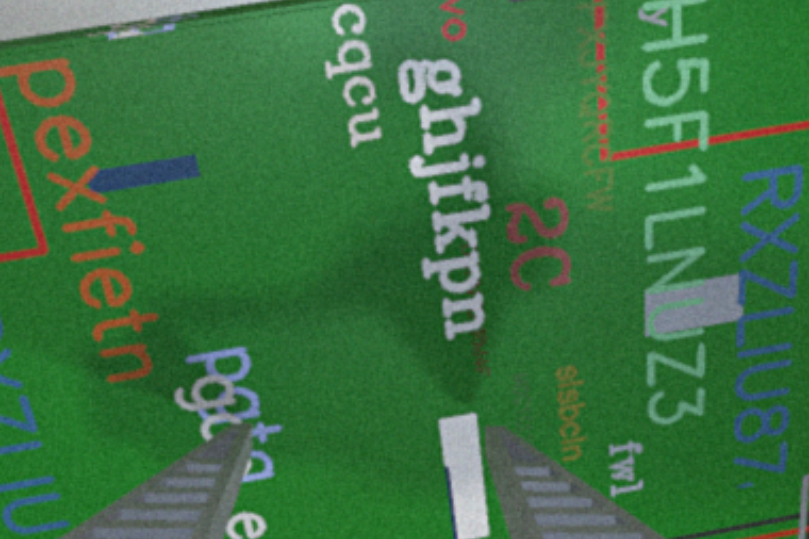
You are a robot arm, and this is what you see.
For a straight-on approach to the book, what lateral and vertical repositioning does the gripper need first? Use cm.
Before approaching the book, the arm must first move 1.4 cm to the left and 3.2 cm up.

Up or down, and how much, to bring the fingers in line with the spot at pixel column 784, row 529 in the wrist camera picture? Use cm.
The up/down offset of the spot at pixel column 784, row 529 from the tool axis, in the gripper's own frame, is 3.8 cm down.

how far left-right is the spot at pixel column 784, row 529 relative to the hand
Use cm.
Taken left-right from the claw, the spot at pixel column 784, row 529 is located 10.4 cm to the right.

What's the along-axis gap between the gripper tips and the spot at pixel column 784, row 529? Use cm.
In the pointing direction, the distance still to close between the jaws and the spot at pixel column 784, row 529 is 3.3 cm.

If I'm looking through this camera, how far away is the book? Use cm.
The camera sees the book at a depth of 16.1 cm.

